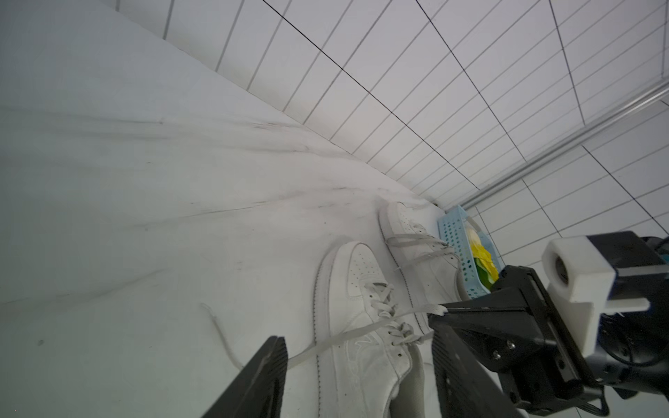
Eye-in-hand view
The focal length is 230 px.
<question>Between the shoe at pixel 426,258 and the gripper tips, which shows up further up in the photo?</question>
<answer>the shoe at pixel 426,258</answer>
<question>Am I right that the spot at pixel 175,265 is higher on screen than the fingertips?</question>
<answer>yes</answer>
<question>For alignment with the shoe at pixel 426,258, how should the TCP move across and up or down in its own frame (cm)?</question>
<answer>right: 15.0, down: 18.6</answer>
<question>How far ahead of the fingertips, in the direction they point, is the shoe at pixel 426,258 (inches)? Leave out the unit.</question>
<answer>11.4</answer>
